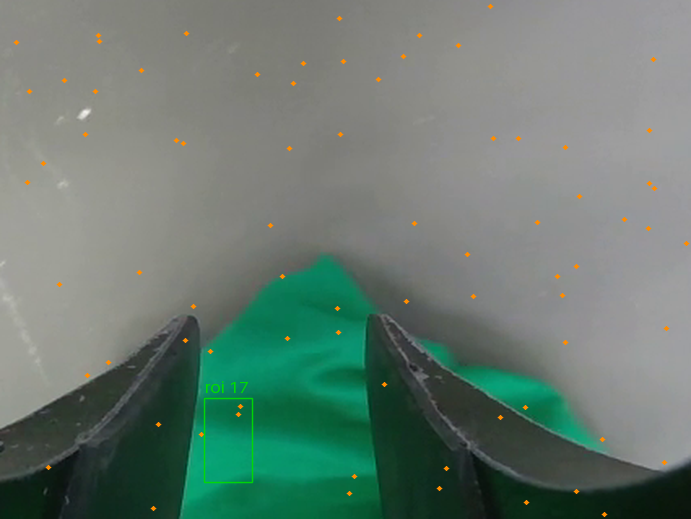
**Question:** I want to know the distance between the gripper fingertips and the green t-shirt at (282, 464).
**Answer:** 8.0 centimetres

